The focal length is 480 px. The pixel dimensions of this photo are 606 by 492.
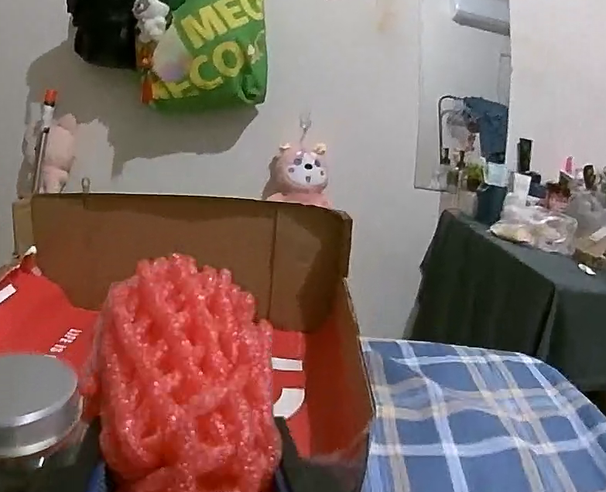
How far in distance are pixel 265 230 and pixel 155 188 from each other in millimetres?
965

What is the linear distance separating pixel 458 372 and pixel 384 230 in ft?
3.22

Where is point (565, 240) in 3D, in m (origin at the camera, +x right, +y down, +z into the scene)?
(0.662, -0.034, 1.058)

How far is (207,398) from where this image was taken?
0.316 ft

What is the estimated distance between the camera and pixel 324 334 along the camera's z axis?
49.1 cm

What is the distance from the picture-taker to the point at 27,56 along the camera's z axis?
1236mm

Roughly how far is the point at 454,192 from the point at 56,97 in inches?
47.46

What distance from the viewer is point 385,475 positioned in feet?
1.01

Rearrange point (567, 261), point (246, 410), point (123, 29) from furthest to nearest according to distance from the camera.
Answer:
point (123, 29) > point (567, 261) > point (246, 410)

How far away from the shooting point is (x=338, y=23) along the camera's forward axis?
127.7cm

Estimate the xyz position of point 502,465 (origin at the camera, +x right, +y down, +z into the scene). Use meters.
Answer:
(0.167, 0.161, 0.323)

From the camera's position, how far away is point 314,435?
338mm

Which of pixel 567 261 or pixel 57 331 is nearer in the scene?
pixel 57 331

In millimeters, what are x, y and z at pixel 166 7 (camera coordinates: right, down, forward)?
(-306, -618, 1066)

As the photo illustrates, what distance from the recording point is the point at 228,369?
0.352 ft

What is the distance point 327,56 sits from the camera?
1300 mm

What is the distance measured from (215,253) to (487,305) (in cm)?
74.4

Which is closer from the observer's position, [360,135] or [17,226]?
[17,226]

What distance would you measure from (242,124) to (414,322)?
810mm

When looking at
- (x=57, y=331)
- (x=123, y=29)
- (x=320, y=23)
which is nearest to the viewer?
(x=57, y=331)

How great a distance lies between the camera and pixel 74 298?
509 mm

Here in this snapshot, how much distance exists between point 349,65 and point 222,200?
38.43 inches

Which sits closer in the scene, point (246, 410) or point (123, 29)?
point (246, 410)
